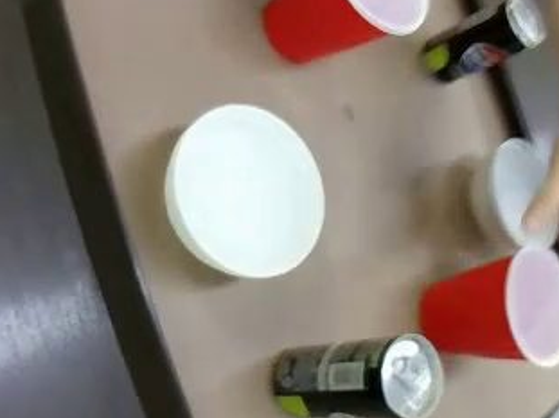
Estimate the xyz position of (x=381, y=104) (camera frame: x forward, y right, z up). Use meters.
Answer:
(0.617, 0.098, 0.101)

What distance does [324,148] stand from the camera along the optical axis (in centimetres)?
55.6

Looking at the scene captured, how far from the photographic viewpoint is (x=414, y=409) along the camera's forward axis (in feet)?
1.254

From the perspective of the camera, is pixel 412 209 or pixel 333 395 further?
pixel 412 209

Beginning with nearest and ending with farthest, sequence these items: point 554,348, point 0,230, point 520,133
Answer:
1. point 0,230
2. point 554,348
3. point 520,133

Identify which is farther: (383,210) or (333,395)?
(383,210)

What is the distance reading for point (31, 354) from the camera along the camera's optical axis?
1.172ft

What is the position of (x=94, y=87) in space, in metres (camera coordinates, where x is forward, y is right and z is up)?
(0.426, -0.126, 0.083)

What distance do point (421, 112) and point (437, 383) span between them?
0.331 m

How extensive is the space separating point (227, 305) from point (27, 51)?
0.225 m

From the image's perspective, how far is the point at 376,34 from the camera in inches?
18.78

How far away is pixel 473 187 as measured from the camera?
647mm

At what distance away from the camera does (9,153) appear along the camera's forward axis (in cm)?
37.4

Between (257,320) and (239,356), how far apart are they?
0.032 meters

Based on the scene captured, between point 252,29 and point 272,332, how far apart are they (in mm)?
249

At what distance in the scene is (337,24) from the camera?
0.470m

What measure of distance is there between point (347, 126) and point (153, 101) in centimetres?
19.5

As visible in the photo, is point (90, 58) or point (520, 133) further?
point (520, 133)

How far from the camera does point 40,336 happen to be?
1.195 ft

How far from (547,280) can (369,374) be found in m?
0.234

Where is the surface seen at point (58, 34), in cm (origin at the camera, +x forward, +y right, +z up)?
(39.0, -14.1, 11.2)

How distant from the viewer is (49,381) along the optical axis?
1.184 feet

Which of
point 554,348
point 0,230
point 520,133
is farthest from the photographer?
point 520,133
